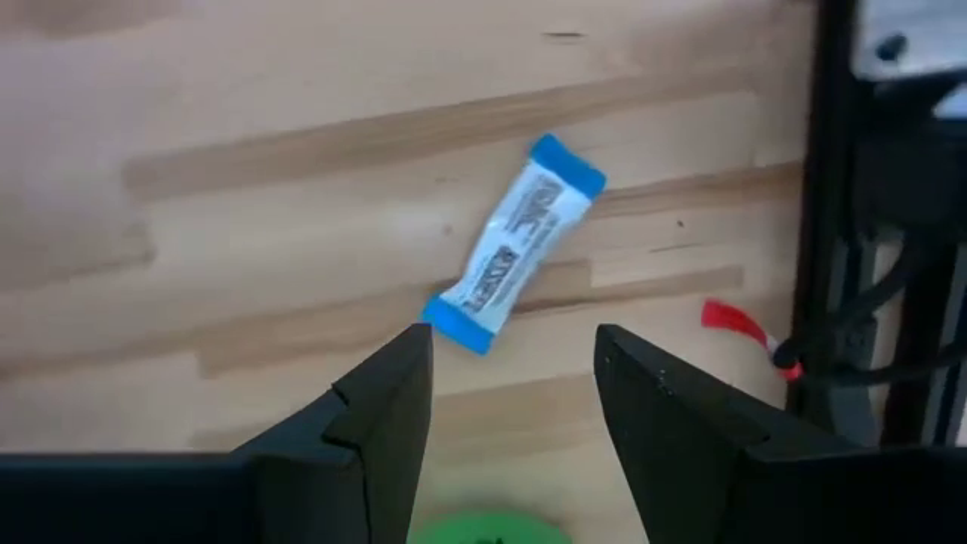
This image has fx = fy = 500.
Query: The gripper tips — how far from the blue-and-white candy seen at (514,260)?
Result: 9.8 centimeters
